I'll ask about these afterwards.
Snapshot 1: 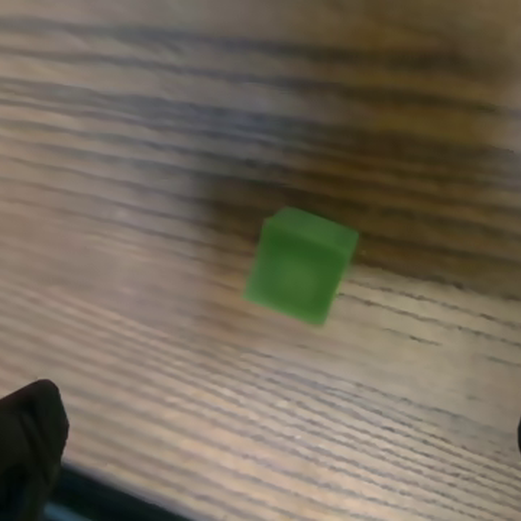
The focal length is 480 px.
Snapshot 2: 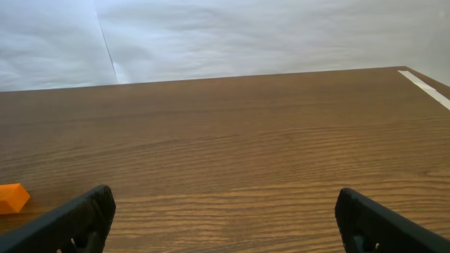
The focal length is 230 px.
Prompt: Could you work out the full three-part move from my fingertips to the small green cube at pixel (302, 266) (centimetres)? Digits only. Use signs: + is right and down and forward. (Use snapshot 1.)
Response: (0.3, -1.0, 4.5)

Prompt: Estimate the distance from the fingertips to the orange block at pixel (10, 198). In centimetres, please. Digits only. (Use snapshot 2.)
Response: 32.5

